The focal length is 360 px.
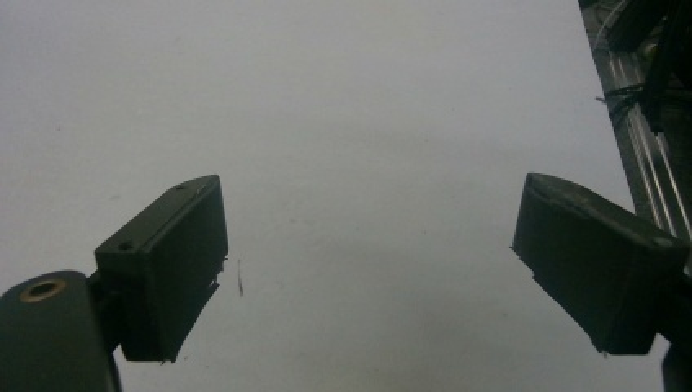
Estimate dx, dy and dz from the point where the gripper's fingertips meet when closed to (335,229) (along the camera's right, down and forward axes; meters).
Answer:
(-0.013, 0.008, 0.046)

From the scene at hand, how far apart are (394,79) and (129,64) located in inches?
6.24

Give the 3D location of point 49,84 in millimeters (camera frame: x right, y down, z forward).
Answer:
(-172, -65, 204)

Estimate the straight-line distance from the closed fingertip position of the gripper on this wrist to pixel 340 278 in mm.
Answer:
46

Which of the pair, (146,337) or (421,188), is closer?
(146,337)

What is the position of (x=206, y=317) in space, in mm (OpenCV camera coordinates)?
(-55, 48, 139)

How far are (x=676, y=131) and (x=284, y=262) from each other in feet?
4.388

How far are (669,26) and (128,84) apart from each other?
1141mm

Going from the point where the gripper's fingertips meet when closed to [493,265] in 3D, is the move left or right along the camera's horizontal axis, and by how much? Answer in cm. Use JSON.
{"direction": "right", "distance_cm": 5.4}

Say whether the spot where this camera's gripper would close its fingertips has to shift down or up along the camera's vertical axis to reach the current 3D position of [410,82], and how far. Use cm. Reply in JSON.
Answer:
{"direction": "up", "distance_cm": 7.1}

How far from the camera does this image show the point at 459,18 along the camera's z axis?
0.232 meters

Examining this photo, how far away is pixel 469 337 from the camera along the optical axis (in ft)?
0.445

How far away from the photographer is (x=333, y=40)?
8.73 inches

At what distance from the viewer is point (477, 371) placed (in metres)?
0.130

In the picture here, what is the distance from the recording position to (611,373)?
0.129 m

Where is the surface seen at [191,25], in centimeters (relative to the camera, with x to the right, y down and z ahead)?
(-10.0, -11.1, 23.0)

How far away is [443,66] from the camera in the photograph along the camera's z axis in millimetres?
210

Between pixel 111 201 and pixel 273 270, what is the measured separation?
86 millimetres

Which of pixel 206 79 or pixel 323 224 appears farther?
pixel 206 79

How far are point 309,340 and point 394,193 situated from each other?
0.244 feet

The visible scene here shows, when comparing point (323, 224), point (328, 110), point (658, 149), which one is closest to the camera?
point (323, 224)

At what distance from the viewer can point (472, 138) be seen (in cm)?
18.3

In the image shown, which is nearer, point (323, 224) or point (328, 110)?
point (323, 224)

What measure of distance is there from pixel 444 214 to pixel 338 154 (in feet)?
0.194

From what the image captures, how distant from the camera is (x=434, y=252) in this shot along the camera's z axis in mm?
153

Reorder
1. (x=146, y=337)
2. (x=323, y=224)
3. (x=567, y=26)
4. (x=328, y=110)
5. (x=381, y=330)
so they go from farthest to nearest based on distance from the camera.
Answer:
(x=567, y=26)
(x=328, y=110)
(x=323, y=224)
(x=381, y=330)
(x=146, y=337)

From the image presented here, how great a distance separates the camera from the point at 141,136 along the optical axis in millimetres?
185
